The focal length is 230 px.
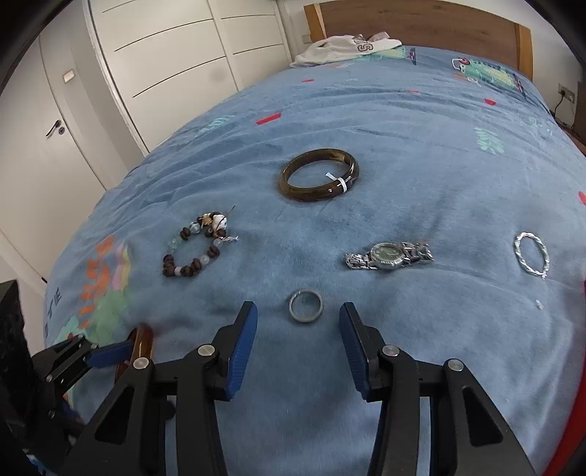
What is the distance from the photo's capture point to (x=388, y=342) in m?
0.10

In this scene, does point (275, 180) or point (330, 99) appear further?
point (330, 99)

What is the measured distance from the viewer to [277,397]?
3.95 inches

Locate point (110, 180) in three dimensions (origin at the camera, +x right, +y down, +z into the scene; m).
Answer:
(-1.273, -0.467, 1.079)

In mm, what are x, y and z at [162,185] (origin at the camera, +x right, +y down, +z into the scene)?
(-203, -95, 283)

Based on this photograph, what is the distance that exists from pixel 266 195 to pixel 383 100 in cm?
30.8

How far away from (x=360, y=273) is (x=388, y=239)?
0.106 ft

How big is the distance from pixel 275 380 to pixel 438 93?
583mm

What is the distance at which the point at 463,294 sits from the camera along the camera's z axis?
106mm

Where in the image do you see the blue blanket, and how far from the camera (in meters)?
(421,154), 0.193 meters

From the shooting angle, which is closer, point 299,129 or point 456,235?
point 456,235

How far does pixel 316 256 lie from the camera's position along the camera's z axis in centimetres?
15.0

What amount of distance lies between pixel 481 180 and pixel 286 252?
197 millimetres

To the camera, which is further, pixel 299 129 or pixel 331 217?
pixel 299 129

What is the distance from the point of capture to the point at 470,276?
11.1cm

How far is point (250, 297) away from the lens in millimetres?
143

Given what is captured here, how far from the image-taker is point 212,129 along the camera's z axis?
40.1 centimetres

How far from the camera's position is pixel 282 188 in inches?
7.81
